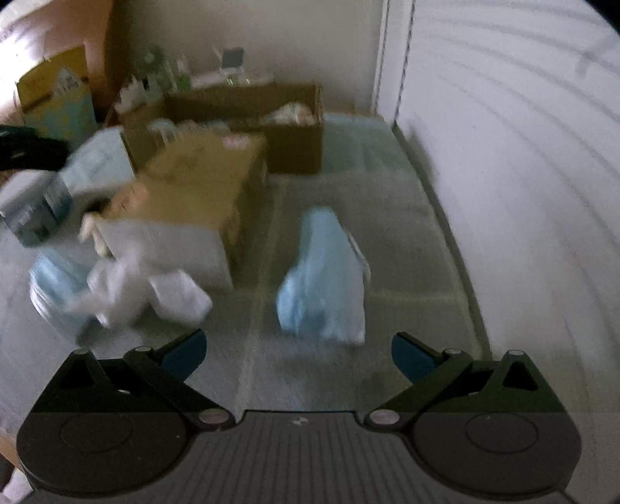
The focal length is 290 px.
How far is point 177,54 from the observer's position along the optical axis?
73.9 cm

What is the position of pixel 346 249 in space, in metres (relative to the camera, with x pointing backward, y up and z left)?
(-0.176, 0.011, -0.027)

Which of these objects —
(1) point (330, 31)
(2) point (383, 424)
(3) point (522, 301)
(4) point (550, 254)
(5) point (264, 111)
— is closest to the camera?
(2) point (383, 424)

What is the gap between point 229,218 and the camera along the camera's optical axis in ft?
0.557

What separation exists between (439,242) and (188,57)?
1020 millimetres

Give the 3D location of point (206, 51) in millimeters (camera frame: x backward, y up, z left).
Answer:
(-743, 734, 327)

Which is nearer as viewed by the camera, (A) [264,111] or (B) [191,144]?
(B) [191,144]

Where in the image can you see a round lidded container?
[35,209]

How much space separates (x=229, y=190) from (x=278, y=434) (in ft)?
0.519

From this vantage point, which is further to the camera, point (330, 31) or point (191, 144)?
point (330, 31)

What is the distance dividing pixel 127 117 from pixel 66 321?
75.3cm

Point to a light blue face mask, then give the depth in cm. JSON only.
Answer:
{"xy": [322, 283], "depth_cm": 16.2}

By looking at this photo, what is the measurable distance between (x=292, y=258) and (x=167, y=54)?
102.0 cm

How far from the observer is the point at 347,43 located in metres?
0.718

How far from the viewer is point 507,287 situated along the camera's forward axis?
0.539ft

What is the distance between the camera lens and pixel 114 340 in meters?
0.166

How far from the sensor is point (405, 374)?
113mm

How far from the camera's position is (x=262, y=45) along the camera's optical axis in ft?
2.423

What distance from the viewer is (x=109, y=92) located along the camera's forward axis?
642 millimetres
